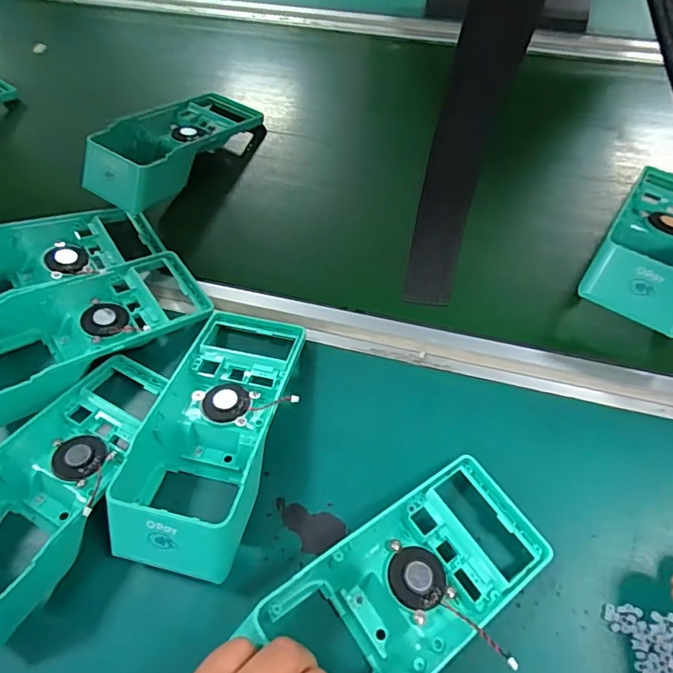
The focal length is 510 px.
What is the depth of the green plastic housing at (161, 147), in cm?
50.8
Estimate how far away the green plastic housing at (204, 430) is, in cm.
35.1
